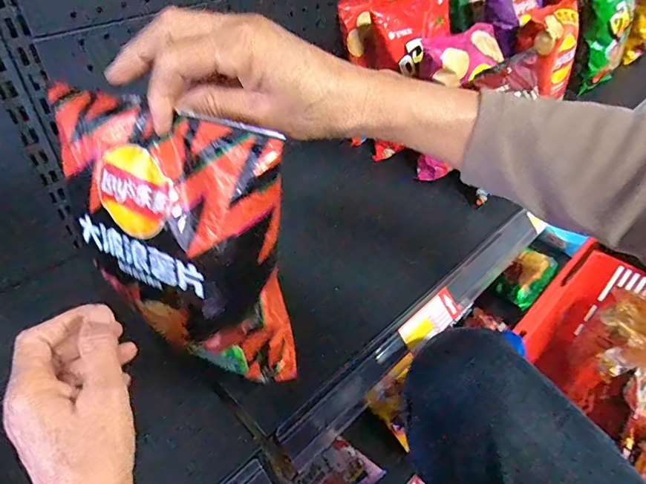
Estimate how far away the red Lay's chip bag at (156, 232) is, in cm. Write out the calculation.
Opposite edges: (53, 84), (294, 377)
True size ~ 30.1 cm
Size in pixels = sqrt((294 - 53)**2 + (377 - 84)**2) = 379 px
Focal length ~ 440 px
Depth = focal length * true size / size in pixels = 440 * 30.1 / 379 = 34.9 cm
